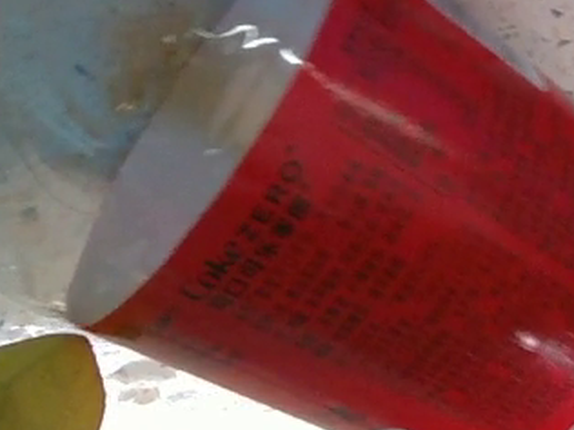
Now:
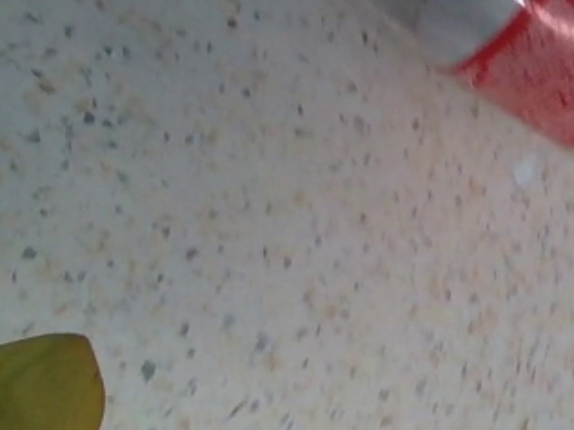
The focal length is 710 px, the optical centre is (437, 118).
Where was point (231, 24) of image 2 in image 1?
out of view
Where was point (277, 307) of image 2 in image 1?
out of view
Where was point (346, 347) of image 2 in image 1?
out of view
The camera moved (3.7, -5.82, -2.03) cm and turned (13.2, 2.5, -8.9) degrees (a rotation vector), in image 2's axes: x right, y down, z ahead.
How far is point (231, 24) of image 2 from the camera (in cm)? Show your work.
Same point in image 1: out of view, so can't triangulate
Estimated depth ~ 17.5 cm
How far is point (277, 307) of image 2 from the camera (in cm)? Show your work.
Same point in image 1: out of view, so can't triangulate
Estimated depth ~ 18.1 cm
